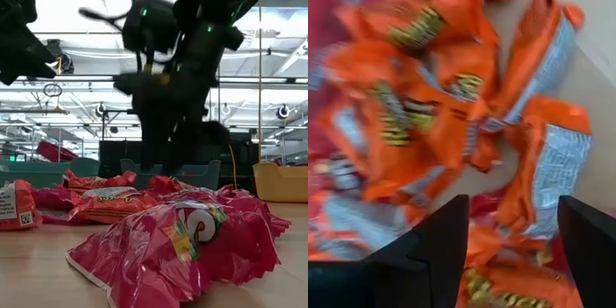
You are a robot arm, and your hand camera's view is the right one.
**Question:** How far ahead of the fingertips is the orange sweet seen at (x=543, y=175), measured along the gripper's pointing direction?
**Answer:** 0.8 in

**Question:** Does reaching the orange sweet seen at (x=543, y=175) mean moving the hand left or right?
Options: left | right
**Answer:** right

